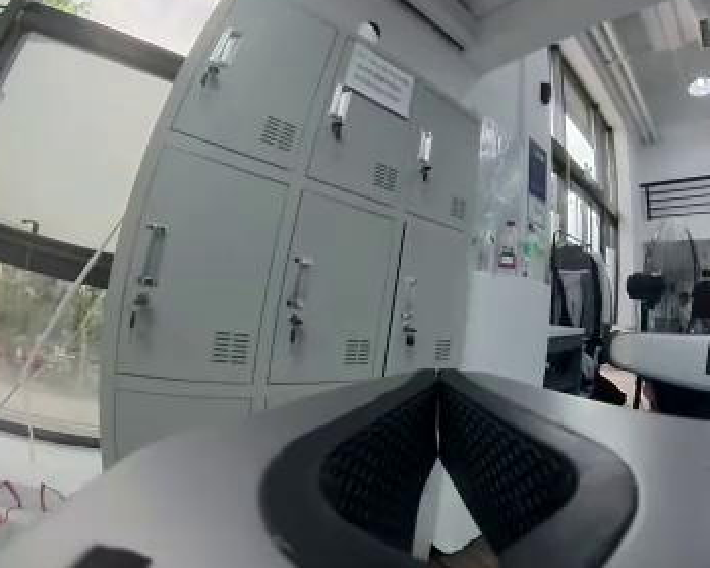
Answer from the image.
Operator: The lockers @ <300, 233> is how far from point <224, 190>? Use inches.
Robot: 7.0 inches
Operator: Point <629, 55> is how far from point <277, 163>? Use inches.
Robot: 211.7 inches
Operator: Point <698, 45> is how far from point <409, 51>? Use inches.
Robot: 193.5 inches
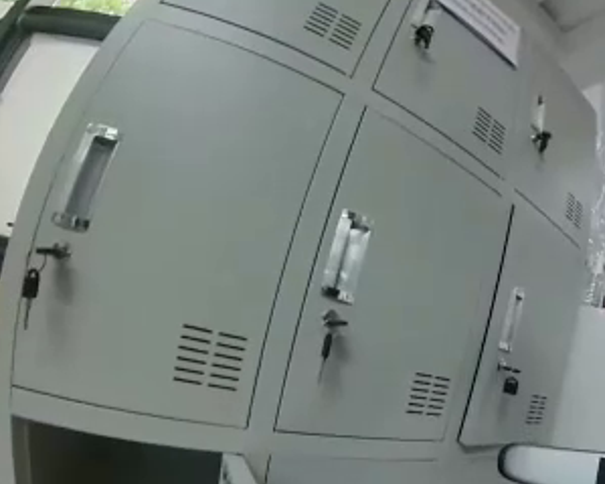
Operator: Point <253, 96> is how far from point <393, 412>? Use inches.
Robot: 16.7 inches
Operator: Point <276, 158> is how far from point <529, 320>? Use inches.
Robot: 19.2 inches
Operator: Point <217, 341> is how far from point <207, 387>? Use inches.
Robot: 2.0 inches
